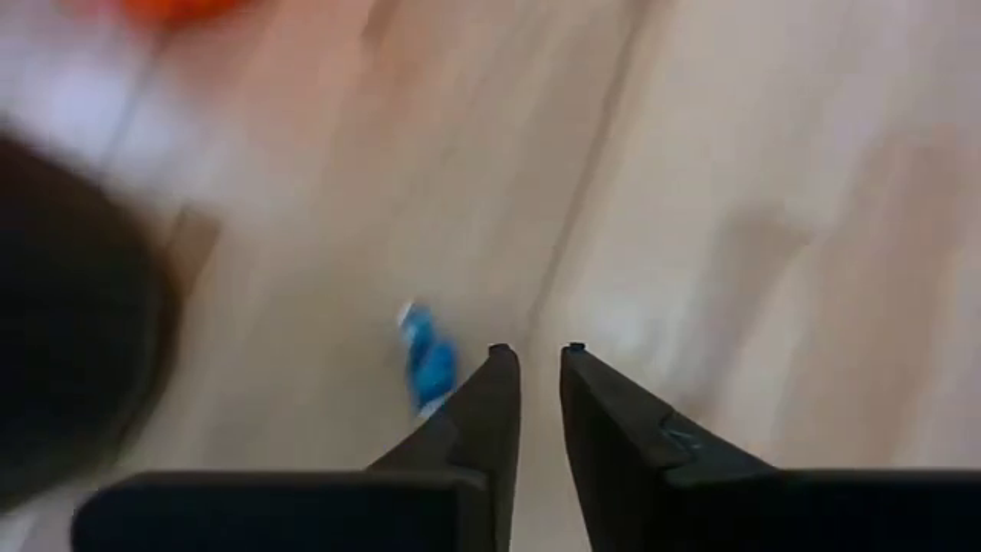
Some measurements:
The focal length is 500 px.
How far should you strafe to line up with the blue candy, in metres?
Approximately 0.033 metres left.
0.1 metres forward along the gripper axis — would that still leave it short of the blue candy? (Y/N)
N
